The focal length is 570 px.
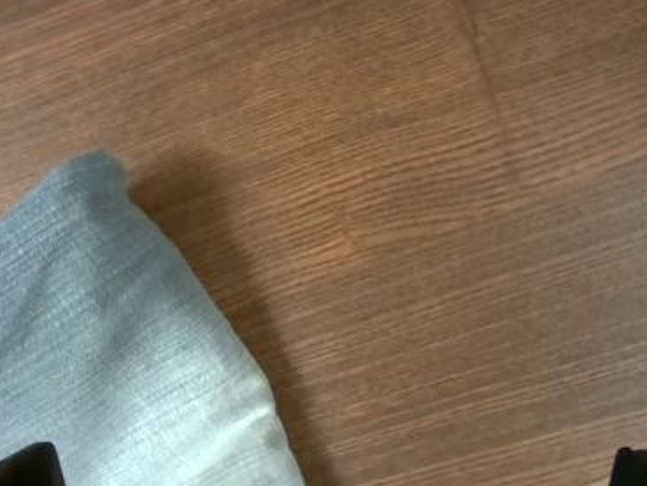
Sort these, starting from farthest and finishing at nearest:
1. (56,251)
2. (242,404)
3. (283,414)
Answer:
1. (283,414)
2. (242,404)
3. (56,251)

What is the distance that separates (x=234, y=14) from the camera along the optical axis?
25.1 centimetres

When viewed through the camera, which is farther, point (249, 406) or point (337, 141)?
point (337, 141)

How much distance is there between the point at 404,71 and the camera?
243 millimetres

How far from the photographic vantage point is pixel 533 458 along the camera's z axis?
0.227 m

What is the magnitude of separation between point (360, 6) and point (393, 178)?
7.6cm

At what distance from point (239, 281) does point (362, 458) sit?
90mm

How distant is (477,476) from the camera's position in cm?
22.8

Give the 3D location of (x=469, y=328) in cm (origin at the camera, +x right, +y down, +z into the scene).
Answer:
(6.1, 3.6, 23.3)

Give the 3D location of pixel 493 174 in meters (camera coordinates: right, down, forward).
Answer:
(0.072, -0.029, 0.237)

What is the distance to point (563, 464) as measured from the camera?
0.741ft

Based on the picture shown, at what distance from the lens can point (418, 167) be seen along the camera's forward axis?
240 mm

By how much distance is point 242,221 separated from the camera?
0.244 meters

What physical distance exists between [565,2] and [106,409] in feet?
0.811

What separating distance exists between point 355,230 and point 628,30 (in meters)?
0.143

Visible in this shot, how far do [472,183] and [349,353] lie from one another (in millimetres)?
88

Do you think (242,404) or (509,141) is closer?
(242,404)

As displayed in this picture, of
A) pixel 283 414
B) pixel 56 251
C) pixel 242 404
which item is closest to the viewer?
pixel 56 251

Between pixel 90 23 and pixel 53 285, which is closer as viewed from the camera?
pixel 53 285

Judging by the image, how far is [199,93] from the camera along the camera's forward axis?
0.820 ft

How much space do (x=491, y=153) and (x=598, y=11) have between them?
0.076 metres

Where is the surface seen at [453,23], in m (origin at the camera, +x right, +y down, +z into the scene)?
(0.056, -0.093, 0.243)

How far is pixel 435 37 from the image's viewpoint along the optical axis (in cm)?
24.3
